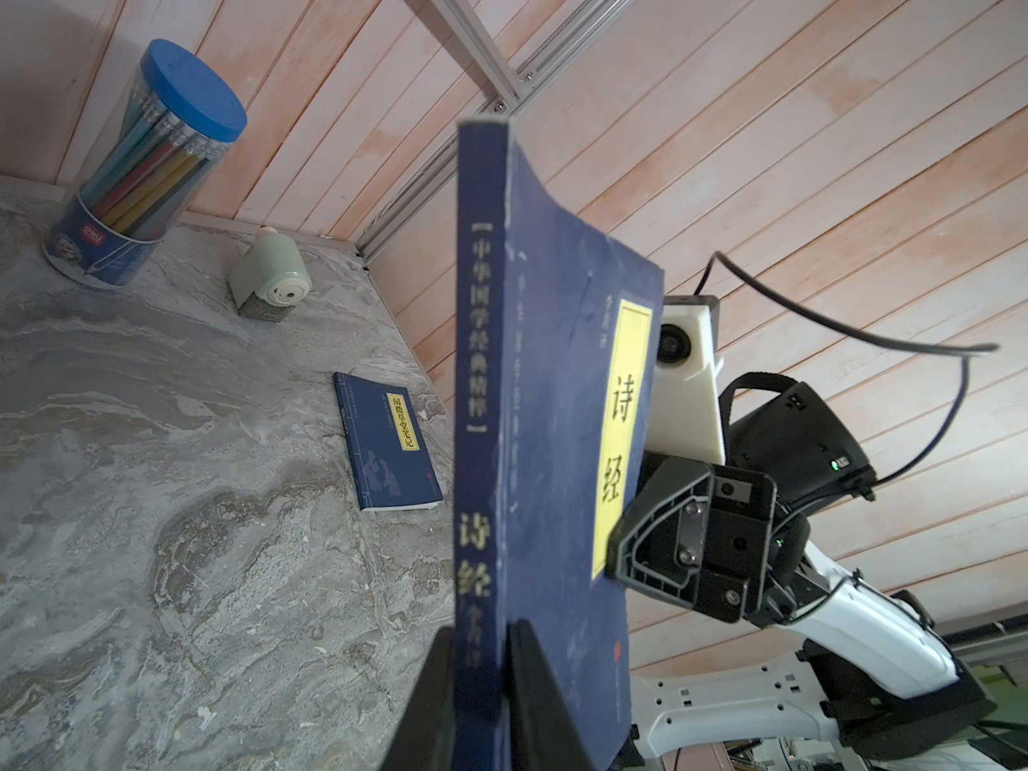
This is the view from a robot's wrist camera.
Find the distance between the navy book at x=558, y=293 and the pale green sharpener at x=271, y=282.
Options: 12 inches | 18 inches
18 inches
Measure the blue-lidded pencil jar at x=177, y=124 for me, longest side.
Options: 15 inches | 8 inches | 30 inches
8 inches
